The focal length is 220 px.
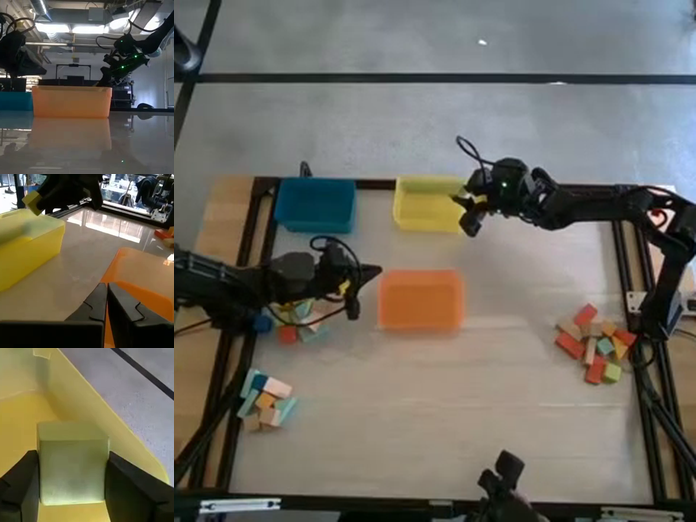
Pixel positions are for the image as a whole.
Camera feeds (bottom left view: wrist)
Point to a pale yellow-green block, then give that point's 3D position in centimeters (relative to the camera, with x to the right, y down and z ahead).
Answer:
[72, 462], at (-0.6, 1.1, 9.3)

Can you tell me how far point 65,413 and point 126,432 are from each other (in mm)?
84

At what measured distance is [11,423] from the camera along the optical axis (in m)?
0.230

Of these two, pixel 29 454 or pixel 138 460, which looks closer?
pixel 29 454

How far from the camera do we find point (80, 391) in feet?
0.654

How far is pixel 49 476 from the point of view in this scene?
93mm

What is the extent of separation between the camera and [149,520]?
67 millimetres

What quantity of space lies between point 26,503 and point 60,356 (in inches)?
6.70

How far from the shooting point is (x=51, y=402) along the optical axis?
25.2 cm

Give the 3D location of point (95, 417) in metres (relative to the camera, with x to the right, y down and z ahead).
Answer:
(0.006, -0.015, 0.191)

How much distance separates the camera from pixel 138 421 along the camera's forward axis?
1448 millimetres

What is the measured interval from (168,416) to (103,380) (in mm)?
491

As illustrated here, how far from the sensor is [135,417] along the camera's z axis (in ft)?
4.816

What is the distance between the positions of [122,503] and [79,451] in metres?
0.026

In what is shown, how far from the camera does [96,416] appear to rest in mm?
190

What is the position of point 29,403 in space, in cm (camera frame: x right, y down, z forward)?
(-6.7, -3.7, 25.2)

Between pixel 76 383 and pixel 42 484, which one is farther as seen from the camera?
pixel 76 383

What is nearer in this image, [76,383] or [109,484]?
[109,484]
